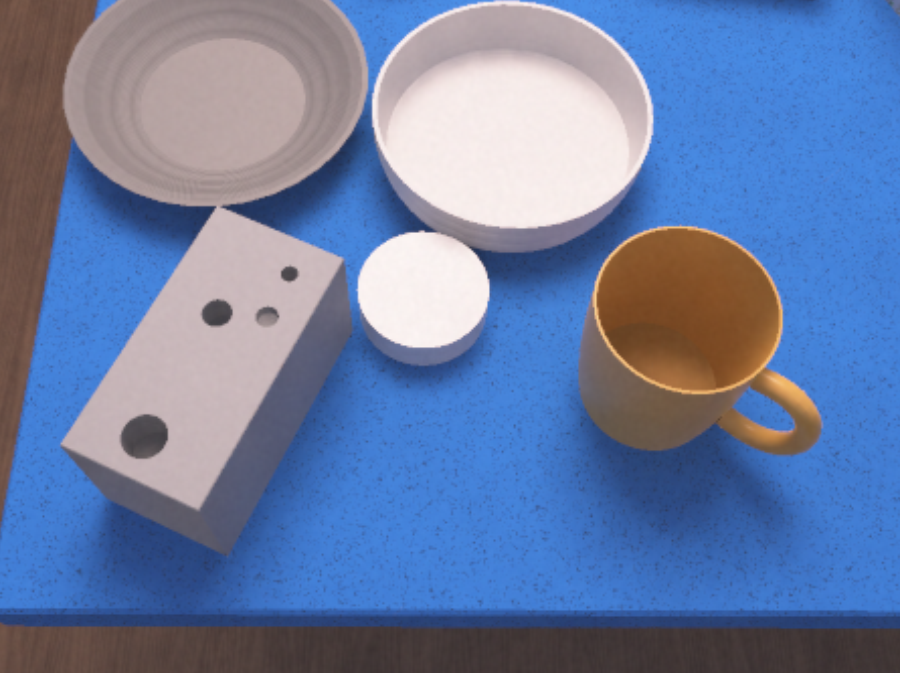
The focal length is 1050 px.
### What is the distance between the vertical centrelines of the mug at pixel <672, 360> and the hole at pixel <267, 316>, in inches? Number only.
6.4

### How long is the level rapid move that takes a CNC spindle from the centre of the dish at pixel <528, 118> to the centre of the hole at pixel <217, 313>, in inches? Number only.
7.0

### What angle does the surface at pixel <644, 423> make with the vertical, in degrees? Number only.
4

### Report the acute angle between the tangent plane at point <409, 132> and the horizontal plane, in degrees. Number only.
0

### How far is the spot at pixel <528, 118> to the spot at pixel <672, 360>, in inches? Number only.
5.8

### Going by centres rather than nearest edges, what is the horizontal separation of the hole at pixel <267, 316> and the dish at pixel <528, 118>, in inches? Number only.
6.5

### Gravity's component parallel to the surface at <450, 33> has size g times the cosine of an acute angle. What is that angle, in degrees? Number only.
6

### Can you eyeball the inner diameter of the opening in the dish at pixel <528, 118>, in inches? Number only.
5.1

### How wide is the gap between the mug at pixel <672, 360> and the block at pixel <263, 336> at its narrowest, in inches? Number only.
3.9

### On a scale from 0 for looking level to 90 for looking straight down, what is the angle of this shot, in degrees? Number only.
64

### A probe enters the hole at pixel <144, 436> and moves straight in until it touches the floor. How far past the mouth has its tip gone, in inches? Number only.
0.8

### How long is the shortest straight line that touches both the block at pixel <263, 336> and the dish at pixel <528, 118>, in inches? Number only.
2.4

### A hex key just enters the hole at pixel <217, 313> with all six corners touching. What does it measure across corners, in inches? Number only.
0.5

